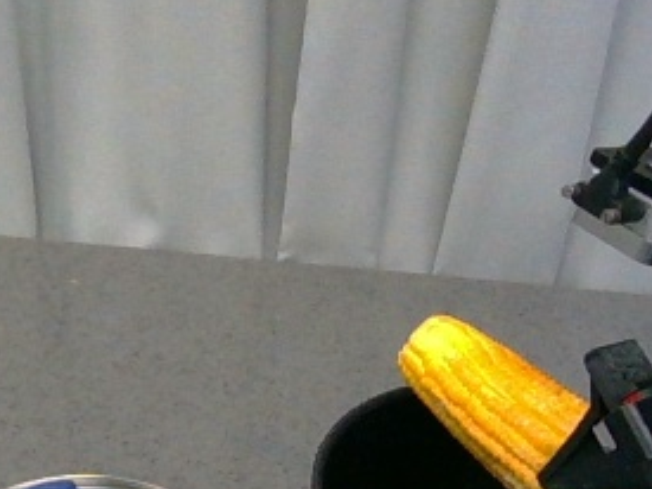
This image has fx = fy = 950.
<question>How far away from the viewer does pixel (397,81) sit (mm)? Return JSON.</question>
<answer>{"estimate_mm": 696}</answer>
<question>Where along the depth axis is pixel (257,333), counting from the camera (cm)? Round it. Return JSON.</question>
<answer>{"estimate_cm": 66}</answer>
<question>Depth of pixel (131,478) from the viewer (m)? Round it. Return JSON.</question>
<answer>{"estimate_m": 0.51}</answer>
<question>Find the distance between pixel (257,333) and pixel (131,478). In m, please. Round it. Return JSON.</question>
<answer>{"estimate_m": 0.18}</answer>
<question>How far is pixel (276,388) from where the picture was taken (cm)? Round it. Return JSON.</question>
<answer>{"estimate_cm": 60}</answer>
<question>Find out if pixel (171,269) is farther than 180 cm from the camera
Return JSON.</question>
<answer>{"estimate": false}</answer>
